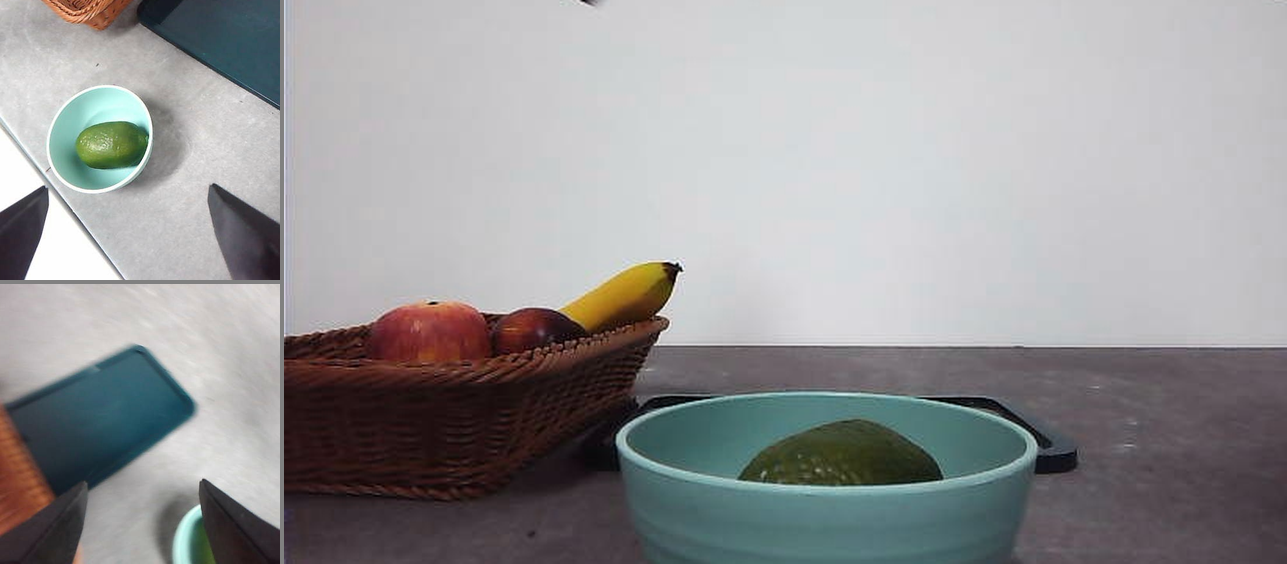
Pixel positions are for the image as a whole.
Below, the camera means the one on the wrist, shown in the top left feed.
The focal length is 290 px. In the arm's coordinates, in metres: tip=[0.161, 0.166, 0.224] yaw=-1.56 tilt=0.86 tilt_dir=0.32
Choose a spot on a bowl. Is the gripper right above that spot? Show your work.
Bowl: pixel (66, 126)
Spot straight below the gripper: (193, 234)
Offset right in the picture: about -0.130 m
Offset up in the picture: about 0.116 m
Picture right, in the arm's axes = (cos(yaw), sin(yaw)) = (cos(-1.56), sin(-1.56)) = (0.011, -1.000)
Picture up, in the arm's axes = (-sin(yaw), cos(yaw)) = (1.000, 0.011)
Move = offset right * picture right + offset up * picture up = -0.130 * (0.011, -1.000) + 0.116 * (1.000, 0.011) = (0.115, 0.131) m
Target = tip + move = (0.161, 0.166) + (0.115, 0.131) = (0.276, 0.297) m
Distance to move = sqrt(0.115^2 + 0.131^2) = 0.174 m
Lined up (within 0.02 m)? 0.174 >= 0.02, so no
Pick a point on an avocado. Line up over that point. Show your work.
Avocado: pixel (111, 144)
Spot straight below the gripper: (193, 234)
Offset right in the picture: about -0.069 m
Offset up in the picture: about 0.084 m
Picture right, in the arm's axes = (cos(yaw), sin(yaw)) = (cos(-1.56), sin(-1.56)) = (0.011, -1.000)
Picture up, in the arm's axes = (-sin(yaw), cos(yaw)) = (1.000, 0.011)
Move = offset right * picture right + offset up * picture up = -0.069 * (0.011, -1.000) + 0.084 * (1.000, 0.011) = (0.083, 0.070) m
Target = tip + move = (0.161, 0.166) + (0.083, 0.070) = (0.244, 0.236) m
Distance to move = sqrt(0.083^2 + 0.070^2) = 0.109 m
Lined up already (within 0.02 m)? 0.109 >= 0.02, so no
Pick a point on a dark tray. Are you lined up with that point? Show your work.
Dark tray: pixel (253, 41)
Spot straight below the gripper: (193, 234)
Offset right in the picture: about 0.089 m
Offset up in the picture: about 0.214 m
Picture right, in the arm's axes = (cos(yaw), sin(yaw)) = (cos(-1.56), sin(-1.56)) = (0.011, -1.000)
Picture up, in the arm's axes = (-sin(yaw), cos(yaw)) = (1.000, 0.011)
Move = offset right * picture right + offset up * picture up = 0.089 * (0.011, -1.000) + 0.214 * (1.000, 0.011) = (0.215, -0.087) m
Target = tip + move = (0.161, 0.166) + (0.215, -0.087) = (0.376, 0.079) m
Distance to move = sqrt(0.215^2 + (-0.087)^2) = 0.232 m
Lined up (within 0.02 m)? 0.232 >= 0.02, so no
